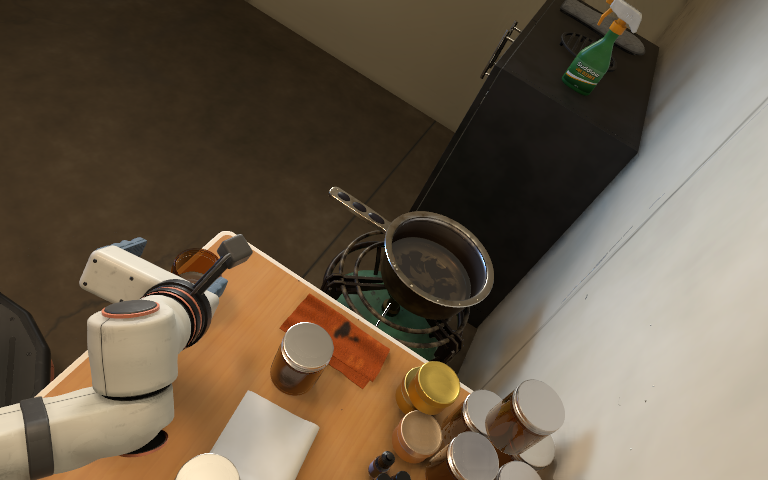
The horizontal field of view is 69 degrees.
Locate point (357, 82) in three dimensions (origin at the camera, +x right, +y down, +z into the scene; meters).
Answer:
(-0.123, -0.732, 2.598)

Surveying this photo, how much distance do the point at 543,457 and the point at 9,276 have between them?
1378 millimetres

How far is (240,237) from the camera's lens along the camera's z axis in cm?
54.9

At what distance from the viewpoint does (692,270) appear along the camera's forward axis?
73.5cm

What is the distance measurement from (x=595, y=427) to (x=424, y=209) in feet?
3.421

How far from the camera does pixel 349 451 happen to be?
2.488 feet

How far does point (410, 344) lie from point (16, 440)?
2.710 ft

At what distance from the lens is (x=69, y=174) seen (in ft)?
5.588

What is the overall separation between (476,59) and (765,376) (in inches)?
82.18

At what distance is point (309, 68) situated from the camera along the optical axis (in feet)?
8.298

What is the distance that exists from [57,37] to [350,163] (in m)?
1.172

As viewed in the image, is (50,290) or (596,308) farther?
(50,290)

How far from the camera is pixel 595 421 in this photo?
73.3 cm

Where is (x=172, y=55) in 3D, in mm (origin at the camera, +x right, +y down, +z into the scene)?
(-847, -739, 2239)

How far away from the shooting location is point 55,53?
6.593ft

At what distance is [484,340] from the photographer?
168.5 cm

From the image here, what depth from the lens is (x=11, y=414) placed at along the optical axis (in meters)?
0.426

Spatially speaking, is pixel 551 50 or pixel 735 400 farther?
pixel 551 50

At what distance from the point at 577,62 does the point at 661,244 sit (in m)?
0.664

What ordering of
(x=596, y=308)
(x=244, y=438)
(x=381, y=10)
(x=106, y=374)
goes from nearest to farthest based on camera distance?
(x=106, y=374) → (x=244, y=438) → (x=596, y=308) → (x=381, y=10)

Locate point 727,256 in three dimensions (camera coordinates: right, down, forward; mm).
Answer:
(415, 20, 675)

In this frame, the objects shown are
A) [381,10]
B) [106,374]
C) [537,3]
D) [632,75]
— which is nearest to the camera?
[106,374]

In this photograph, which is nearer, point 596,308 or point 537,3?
point 596,308
